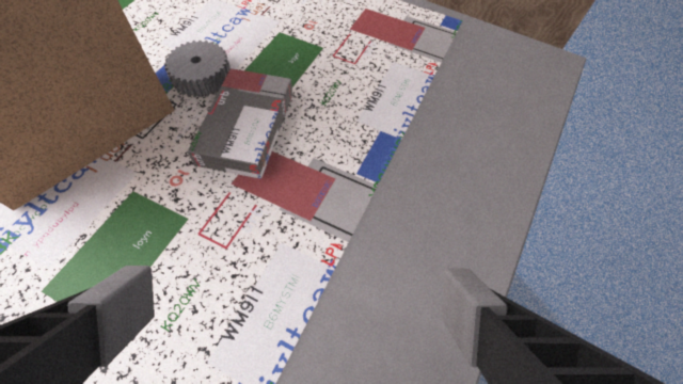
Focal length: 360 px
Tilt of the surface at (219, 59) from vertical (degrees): 87
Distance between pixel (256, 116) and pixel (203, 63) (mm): 81
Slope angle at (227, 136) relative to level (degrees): 0
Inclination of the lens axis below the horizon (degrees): 60
